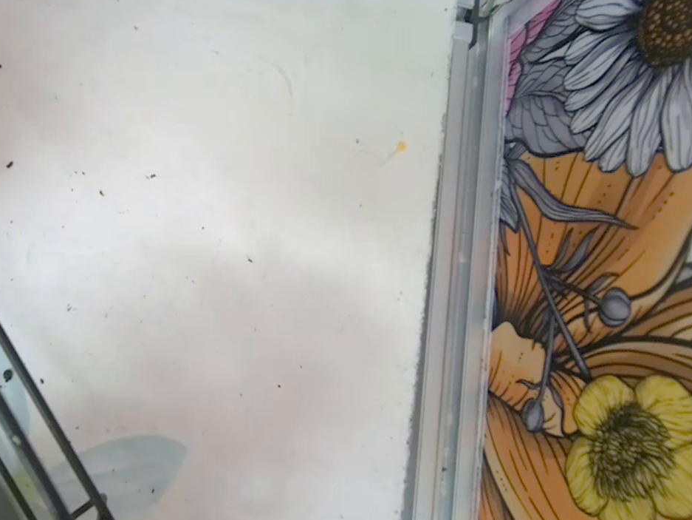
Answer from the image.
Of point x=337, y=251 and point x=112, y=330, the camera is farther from point x=337, y=251.
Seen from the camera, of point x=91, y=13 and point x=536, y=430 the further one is point x=536, y=430.
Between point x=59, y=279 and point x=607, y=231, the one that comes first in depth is point x=59, y=279.
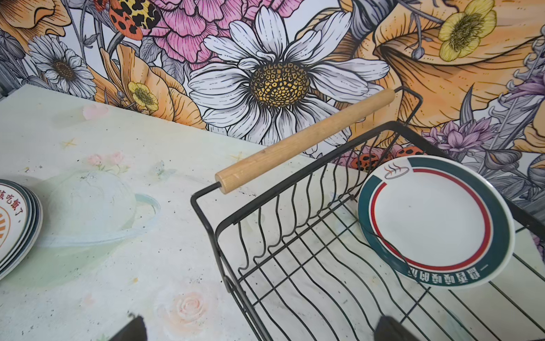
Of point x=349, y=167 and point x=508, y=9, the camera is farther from point x=349, y=167.
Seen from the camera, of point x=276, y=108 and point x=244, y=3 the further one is point x=276, y=108.
